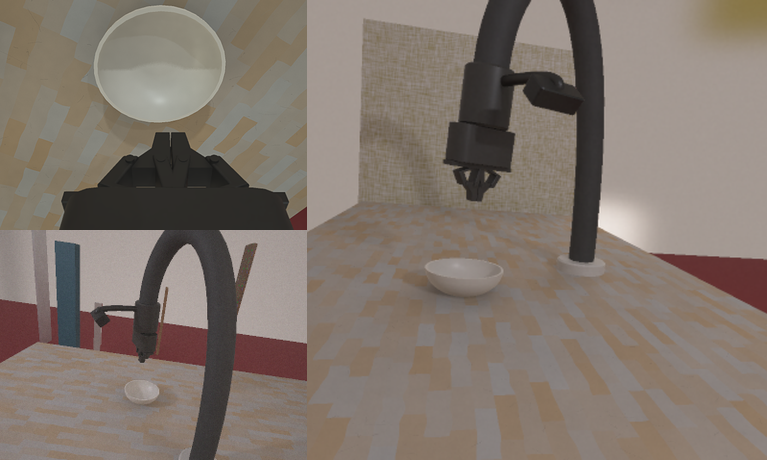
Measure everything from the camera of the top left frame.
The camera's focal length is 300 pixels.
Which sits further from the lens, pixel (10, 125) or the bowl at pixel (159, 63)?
pixel (10, 125)
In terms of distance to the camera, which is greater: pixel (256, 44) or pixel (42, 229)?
pixel (42, 229)
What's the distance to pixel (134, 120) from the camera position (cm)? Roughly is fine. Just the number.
33
